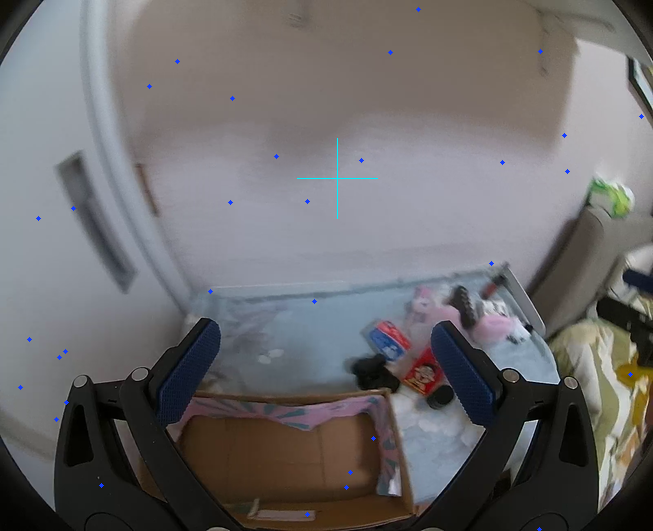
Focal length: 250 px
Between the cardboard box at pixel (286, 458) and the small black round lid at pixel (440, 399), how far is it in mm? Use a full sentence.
A string stretched from the small black round lid at pixel (440, 399) to the cardboard box at pixel (286, 458) would measure 244 mm.

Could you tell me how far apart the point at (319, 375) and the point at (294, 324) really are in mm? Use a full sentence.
Measured point to point, the point at (319, 375) and the point at (294, 324) are 111 mm apart.

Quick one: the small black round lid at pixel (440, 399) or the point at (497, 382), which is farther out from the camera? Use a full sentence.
For the point at (497, 382) versus the small black round lid at pixel (440, 399), the deeper object is the small black round lid at pixel (440, 399).

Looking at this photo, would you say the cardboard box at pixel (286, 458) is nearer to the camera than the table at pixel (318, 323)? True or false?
True

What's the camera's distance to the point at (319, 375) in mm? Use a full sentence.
The camera depth at the point at (319, 375) is 388 mm.

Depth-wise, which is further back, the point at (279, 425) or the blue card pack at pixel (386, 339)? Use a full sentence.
Between the point at (279, 425) and the blue card pack at pixel (386, 339), the more distant from the lens is the blue card pack at pixel (386, 339).

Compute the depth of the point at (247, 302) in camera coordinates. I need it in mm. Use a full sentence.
The camera is separated from the point at (247, 302) by 485 mm.

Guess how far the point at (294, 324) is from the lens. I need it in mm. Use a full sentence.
The point at (294, 324) lies at roughly 458 mm from the camera.

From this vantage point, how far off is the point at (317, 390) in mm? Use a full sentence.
Along the camera's viewing axis, the point at (317, 390) is 367 mm out.

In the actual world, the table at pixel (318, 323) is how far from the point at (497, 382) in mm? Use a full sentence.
The real-world distance between the table at pixel (318, 323) and the point at (497, 382) is approximately 411 mm.

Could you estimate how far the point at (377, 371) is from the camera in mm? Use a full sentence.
In camera coordinates, the point at (377, 371) has a depth of 357 mm.

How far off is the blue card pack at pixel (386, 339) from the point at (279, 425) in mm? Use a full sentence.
The direct distance between the point at (279, 425) and the blue card pack at pixel (386, 339) works out to 225 mm.

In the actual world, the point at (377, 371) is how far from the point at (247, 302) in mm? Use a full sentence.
The segment joining the point at (377, 371) and the point at (247, 302) has a length of 284 mm.

